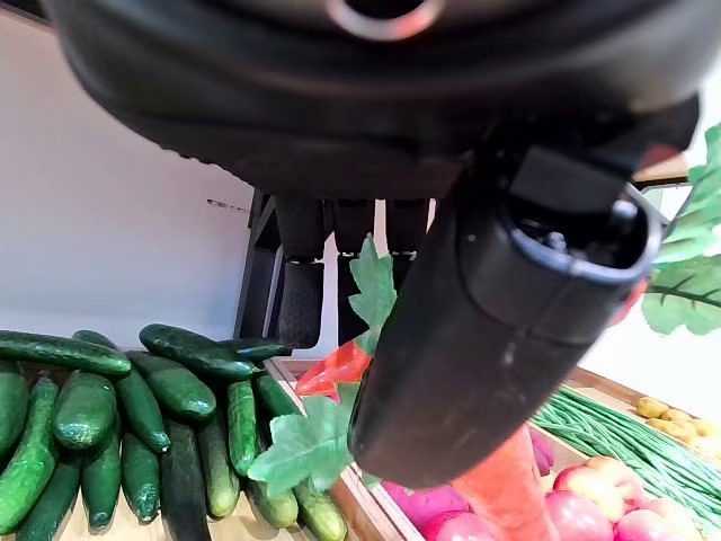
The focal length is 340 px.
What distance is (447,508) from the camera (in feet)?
1.004

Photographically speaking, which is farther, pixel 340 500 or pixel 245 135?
pixel 340 500

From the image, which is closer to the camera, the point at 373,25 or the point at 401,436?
the point at 373,25

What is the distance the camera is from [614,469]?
408mm

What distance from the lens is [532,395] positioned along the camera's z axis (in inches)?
2.42

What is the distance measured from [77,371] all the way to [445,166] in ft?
1.545

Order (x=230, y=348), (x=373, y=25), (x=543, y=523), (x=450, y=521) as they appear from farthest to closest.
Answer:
(x=230, y=348) → (x=450, y=521) → (x=543, y=523) → (x=373, y=25)

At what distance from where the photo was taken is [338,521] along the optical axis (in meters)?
0.310

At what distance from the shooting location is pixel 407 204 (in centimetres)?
13.6

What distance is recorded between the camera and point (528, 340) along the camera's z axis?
0.055 m

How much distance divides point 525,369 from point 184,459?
38.2 centimetres

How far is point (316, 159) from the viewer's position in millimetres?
61

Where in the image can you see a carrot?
(513,490)

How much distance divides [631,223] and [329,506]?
0.356 metres

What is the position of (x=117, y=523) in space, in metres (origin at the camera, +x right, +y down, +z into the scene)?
(-0.217, 0.200, 0.282)

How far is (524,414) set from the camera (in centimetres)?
6.4

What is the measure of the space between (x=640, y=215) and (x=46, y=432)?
0.429 metres

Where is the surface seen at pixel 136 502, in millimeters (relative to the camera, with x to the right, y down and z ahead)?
(-209, 189, 294)
